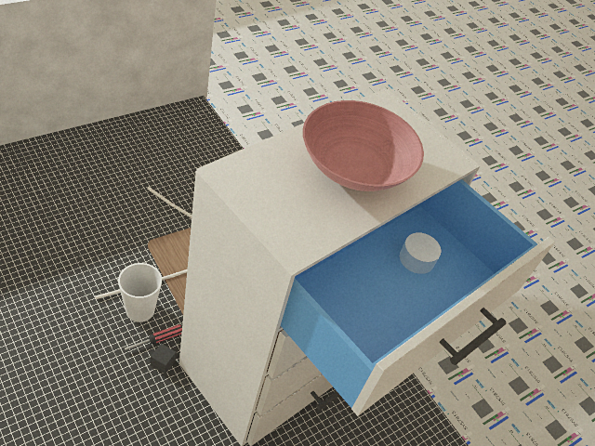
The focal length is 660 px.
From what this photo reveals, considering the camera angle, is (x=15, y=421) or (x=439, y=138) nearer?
(x=439, y=138)

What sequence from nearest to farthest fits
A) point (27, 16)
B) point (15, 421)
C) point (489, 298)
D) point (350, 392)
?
point (350, 392) < point (489, 298) < point (15, 421) < point (27, 16)

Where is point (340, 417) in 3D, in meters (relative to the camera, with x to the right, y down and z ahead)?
(0.083, 0.373, 1.261)

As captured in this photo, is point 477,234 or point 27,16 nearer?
point 477,234

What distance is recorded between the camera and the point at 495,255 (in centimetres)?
100.7

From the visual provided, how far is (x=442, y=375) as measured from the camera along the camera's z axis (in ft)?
6.832

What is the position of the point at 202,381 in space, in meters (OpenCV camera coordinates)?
(-0.175, 0.291, 1.208)

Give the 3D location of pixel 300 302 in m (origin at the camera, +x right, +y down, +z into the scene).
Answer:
(0.004, 0.100, 0.826)

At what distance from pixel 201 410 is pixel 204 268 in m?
0.368

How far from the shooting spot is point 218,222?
886 mm

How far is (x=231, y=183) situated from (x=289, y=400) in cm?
45.3

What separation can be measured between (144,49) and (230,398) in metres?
0.885

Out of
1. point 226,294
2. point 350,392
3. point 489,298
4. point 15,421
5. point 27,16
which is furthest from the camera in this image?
point 27,16

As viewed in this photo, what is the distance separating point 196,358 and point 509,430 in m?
1.229

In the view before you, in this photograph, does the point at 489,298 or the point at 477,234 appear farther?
the point at 477,234

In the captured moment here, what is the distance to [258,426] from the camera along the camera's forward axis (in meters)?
1.121

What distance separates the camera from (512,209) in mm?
2641

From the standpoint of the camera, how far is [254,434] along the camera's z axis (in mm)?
1142

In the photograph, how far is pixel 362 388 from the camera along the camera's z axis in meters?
0.796

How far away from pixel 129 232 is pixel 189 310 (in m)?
0.414

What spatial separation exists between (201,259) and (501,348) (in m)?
1.508

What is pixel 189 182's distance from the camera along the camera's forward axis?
5.197 feet

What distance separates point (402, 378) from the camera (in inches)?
33.67
